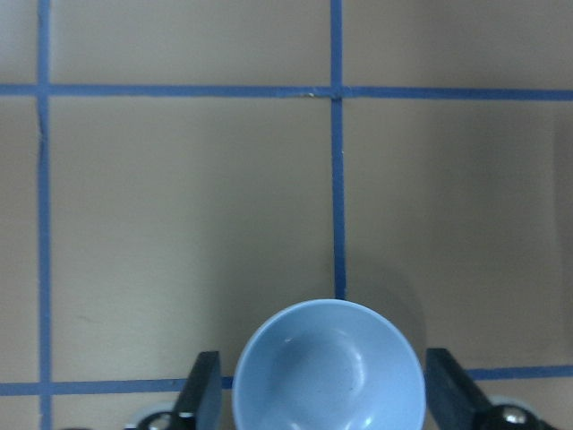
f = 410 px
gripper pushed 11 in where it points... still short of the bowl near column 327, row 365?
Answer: No
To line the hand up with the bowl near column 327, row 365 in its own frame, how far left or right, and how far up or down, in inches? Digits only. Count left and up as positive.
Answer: [-0.8, -3.7]
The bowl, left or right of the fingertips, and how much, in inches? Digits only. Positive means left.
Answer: -0.8
